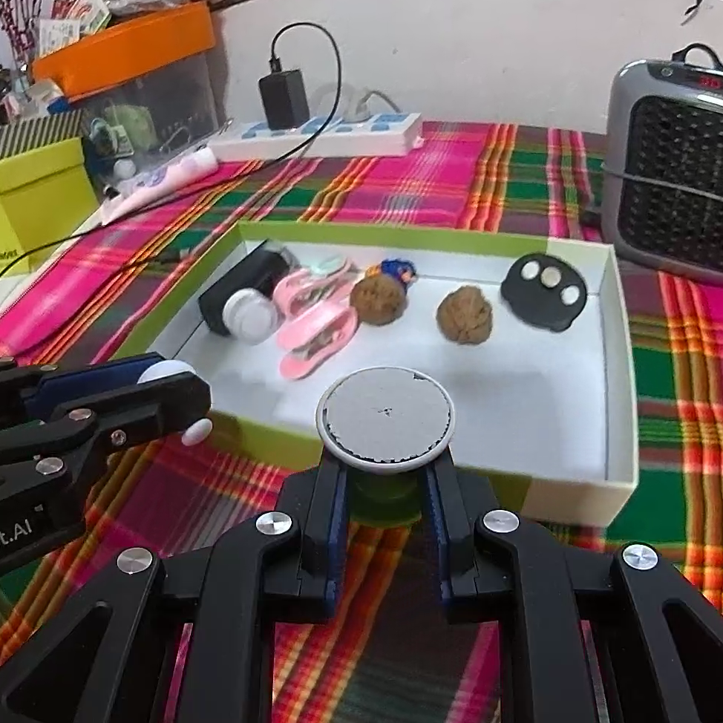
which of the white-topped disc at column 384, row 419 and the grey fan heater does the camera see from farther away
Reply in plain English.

The grey fan heater is further.

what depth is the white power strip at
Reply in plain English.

Around 42.8 cm.

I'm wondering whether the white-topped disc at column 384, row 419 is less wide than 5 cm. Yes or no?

yes

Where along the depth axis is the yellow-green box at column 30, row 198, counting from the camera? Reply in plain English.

Roughly 37.1 cm from the viewpoint.

